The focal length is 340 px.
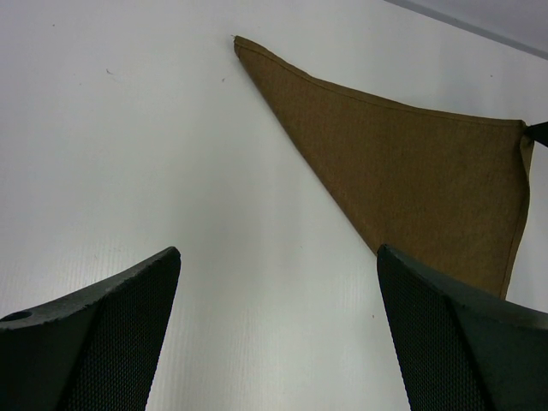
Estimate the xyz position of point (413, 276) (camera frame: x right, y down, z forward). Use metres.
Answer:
(0.044, 0.022, 0.109)

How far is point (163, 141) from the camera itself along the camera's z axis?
1.251 feet

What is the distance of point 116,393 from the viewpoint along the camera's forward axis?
0.303ft

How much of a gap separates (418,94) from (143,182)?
0.433 meters

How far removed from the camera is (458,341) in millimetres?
81

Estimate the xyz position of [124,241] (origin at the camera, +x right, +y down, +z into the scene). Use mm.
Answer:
(-162, 36, 351)

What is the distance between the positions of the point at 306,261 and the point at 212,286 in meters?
0.118

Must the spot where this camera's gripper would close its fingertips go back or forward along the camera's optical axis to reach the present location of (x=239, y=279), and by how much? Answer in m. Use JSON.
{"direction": "forward", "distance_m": 0.237}

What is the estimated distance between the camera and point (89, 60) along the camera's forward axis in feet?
1.207

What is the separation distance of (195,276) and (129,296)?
28.0 centimetres

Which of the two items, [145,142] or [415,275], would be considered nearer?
[415,275]

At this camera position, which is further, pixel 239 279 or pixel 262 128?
pixel 262 128

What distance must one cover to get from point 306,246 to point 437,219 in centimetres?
22.0

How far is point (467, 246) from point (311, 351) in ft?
0.977

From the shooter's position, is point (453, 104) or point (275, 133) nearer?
point (275, 133)

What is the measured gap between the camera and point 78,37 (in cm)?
36.8

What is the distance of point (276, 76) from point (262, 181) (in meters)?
0.142

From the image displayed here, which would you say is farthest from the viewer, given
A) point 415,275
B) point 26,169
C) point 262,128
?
point 262,128

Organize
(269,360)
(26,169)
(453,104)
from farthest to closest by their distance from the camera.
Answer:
(453,104)
(269,360)
(26,169)

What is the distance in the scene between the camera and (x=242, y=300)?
0.383 meters

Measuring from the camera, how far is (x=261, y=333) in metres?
0.385

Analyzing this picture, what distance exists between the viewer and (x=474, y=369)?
74 millimetres

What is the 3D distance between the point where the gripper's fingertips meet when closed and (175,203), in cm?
25.4

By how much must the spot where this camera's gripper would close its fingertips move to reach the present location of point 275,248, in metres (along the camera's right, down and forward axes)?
(-0.002, 0.031, 0.257)

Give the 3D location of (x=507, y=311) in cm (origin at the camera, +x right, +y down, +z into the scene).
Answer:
(5.5, 2.5, 8.0)

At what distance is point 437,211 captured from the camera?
0.502 m

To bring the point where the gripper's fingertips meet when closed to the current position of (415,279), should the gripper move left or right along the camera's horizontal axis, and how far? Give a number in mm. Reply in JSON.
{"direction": "right", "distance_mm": 45}
